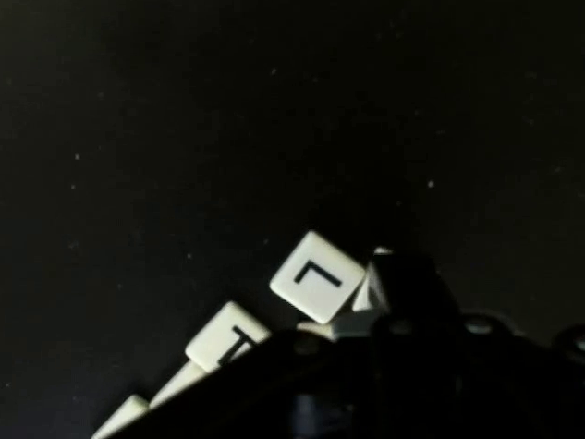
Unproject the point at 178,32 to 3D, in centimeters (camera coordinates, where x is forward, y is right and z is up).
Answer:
(16.5, -2.8, 4.6)

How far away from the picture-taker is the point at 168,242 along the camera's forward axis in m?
0.177

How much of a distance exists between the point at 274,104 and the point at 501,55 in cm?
5.9

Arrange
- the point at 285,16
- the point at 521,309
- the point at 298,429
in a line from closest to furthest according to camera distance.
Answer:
the point at 298,429 < the point at 285,16 < the point at 521,309

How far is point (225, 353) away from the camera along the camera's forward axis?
0.183 meters

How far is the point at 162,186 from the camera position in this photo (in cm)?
17.4

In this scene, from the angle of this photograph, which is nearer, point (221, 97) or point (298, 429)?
point (298, 429)

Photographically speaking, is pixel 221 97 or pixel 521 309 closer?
pixel 221 97

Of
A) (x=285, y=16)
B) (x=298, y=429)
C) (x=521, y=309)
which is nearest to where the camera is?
(x=298, y=429)

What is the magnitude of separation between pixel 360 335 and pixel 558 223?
83 mm

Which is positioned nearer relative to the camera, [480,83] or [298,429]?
[298,429]

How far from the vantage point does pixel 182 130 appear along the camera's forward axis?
0.560ft

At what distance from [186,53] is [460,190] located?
80 millimetres

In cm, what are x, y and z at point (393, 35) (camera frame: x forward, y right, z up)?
(17.0, 2.5, 4.6)

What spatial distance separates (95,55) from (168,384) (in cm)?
8.9

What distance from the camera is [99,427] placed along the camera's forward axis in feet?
0.616

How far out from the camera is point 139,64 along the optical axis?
0.545 ft

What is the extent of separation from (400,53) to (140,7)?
0.214ft

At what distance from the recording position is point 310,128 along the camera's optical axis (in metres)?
0.174

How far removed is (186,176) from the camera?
174 millimetres

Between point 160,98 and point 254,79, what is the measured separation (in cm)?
2.4

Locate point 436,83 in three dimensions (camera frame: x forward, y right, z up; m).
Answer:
(0.174, 0.037, 0.035)

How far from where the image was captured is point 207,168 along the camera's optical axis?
0.174 meters
